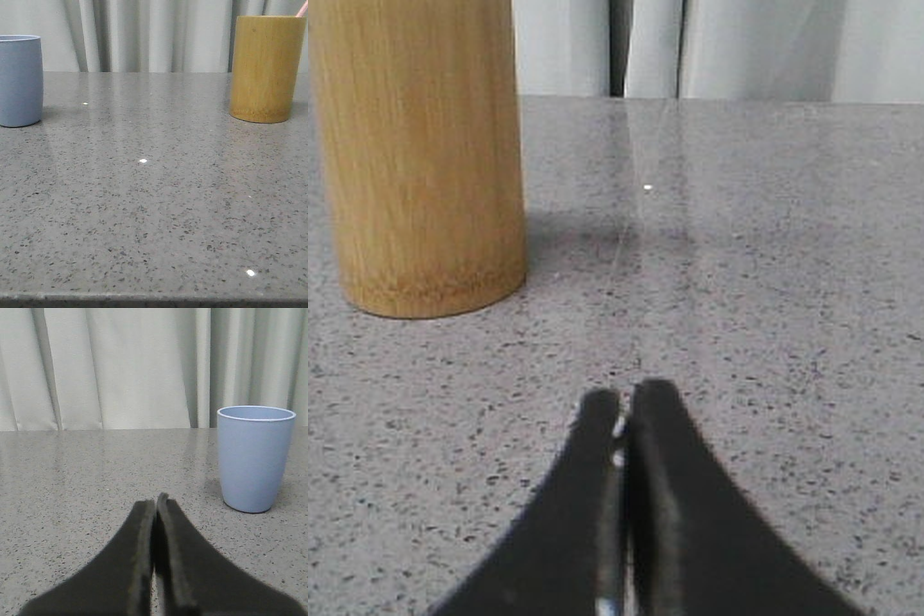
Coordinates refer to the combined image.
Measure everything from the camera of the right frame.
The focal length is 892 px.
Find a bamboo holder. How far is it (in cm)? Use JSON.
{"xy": [414, 137], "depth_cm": 32.4}
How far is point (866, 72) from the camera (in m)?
0.697
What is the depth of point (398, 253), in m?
0.343
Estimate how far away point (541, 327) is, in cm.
34.9
